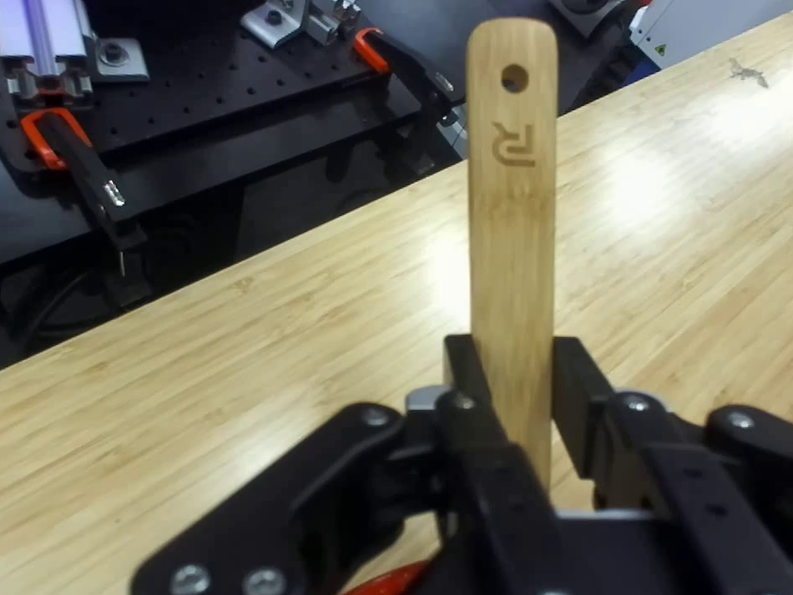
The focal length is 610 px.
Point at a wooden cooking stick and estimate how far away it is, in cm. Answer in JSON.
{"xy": [513, 42], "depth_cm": 15.2}
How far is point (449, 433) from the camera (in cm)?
11.5
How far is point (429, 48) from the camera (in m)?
0.543
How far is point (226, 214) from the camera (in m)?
0.457
